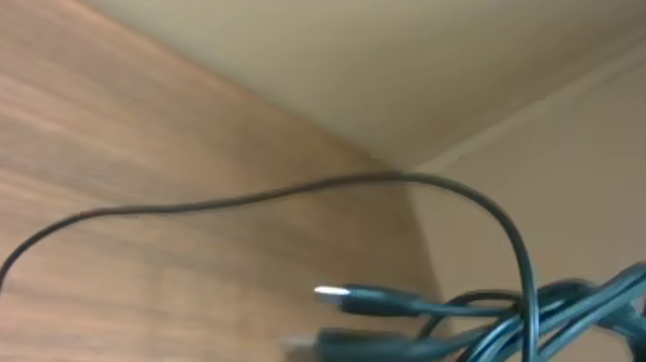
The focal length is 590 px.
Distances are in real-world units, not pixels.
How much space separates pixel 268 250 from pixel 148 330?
20.0 centimetres

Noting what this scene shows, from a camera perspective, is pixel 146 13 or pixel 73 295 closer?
pixel 73 295

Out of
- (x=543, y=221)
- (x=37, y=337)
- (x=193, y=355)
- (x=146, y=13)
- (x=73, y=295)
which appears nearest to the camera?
(x=37, y=337)

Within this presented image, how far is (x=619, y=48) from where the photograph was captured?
891mm

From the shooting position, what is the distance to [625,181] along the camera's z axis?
0.851 metres

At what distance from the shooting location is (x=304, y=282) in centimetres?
70.1

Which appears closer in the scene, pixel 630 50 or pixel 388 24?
pixel 388 24

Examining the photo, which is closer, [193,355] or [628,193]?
[193,355]

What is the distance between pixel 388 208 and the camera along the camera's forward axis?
97.9cm

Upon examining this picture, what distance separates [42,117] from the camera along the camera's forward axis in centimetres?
52.8

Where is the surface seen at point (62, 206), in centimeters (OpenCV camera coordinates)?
(-21.2, 2.1, 50.0)

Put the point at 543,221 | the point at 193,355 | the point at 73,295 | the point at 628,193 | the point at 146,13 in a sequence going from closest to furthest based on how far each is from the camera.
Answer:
the point at 73,295 < the point at 193,355 < the point at 146,13 < the point at 628,193 < the point at 543,221

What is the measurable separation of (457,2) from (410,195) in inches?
16.06

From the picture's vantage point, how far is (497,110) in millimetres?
991

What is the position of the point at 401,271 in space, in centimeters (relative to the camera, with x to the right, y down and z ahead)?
(12.2, 14.1, 90.4)

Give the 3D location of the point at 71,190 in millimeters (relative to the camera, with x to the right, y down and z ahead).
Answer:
(-210, 8, 514)

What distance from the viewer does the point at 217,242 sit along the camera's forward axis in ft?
2.036

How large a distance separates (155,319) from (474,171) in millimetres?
667

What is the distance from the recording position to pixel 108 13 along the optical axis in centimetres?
66.0

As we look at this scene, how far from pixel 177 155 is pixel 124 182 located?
3.42 inches

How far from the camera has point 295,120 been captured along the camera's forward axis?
871mm

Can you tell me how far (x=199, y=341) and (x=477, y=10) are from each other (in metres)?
0.545

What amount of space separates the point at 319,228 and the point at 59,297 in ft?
1.244
